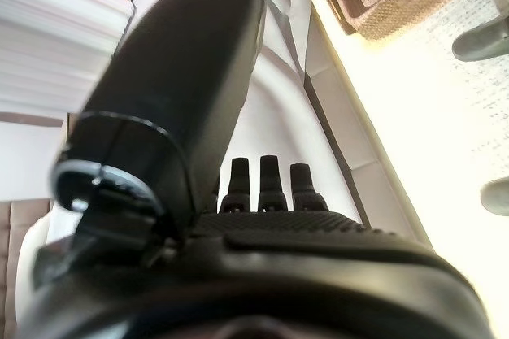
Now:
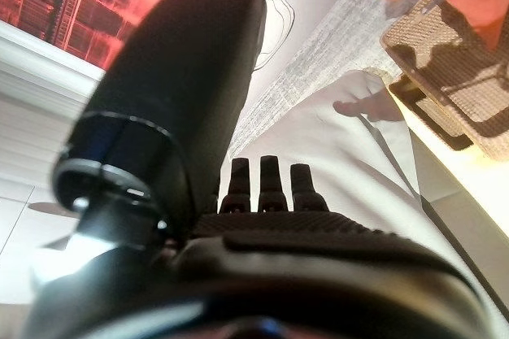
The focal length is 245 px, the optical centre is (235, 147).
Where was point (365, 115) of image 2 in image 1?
[277, 3]
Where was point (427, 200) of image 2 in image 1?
[309, 75]
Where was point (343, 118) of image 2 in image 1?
hidden
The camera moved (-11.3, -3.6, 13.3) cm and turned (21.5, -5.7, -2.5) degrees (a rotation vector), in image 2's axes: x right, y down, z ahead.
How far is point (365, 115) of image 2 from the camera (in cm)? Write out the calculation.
Match in image 1: (277, 3)
Lens distortion: small
With the camera's turn undone = (277, 3) rotated by (-21.5, 5.7, 2.5) degrees = (299, 109)
Shift in x = 299 - 365 = -66 px
Pixels from centre = 299 - 235 = 64 px
Depth = (focal length * move right - pixels from centre * move ahead) / shift = (245 * (-11.3) - 64 * 13.3) / (-66) = (-2768.5 - 851.2) / (-66) = -3619.7 / (-66) = 54.8 cm
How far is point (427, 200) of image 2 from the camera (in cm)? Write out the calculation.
Match in image 1: (309, 75)
Lens distortion: small
With the camera's turn undone = (309, 75) rotated by (-21.5, 5.7, 2.5) degrees = (335, 172)
Shift in x = 335 - 427 = -92 px
Pixels from centre = 335 - 235 = 100 px
Depth = (focal length * move right - pixels from centre * move ahead) / shift = (245 * (-11.3) - 100 * 13.3) / (-92) = (-2768.5 - 1330) / (-92) = -4098.5 / (-92) = 44.5 cm
